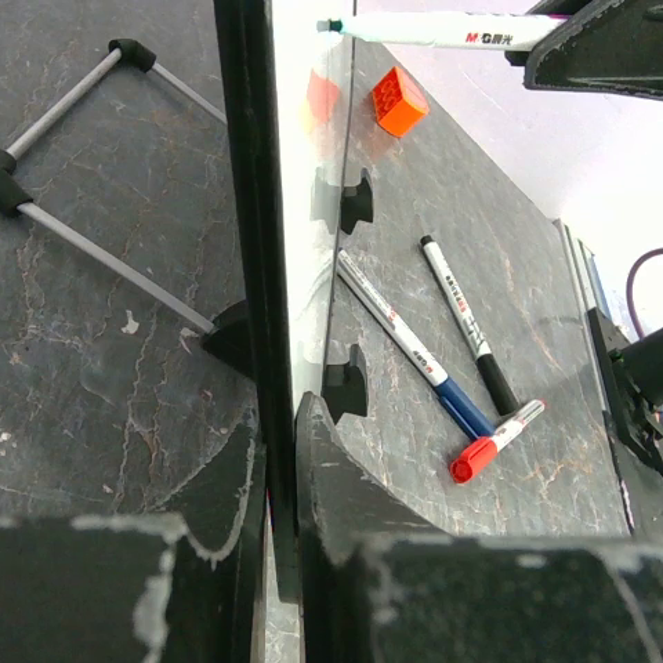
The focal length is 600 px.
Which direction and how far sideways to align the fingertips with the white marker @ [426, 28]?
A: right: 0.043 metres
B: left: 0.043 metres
A
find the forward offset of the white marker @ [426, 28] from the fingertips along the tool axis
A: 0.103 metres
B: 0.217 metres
A
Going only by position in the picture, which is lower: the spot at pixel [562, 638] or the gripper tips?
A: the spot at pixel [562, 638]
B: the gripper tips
A
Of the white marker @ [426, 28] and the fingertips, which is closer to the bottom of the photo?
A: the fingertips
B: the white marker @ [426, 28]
A
